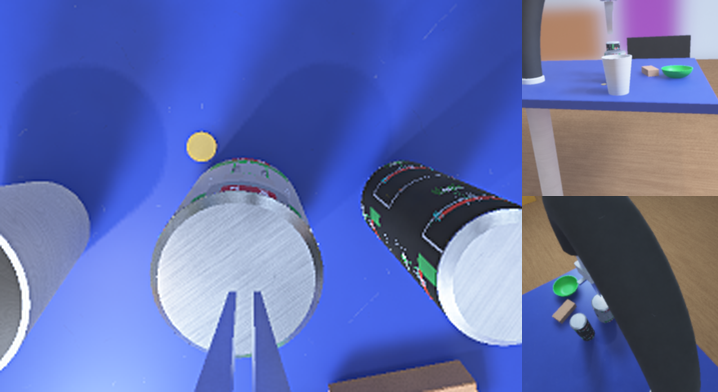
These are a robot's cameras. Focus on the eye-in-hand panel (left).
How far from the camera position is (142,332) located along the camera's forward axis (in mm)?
321

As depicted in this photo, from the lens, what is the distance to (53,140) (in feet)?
0.958

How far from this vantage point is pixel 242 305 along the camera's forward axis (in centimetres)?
19.9

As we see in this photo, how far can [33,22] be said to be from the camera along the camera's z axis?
276mm

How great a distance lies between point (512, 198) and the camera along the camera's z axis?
0.997ft

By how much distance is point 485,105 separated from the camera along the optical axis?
0.290 m
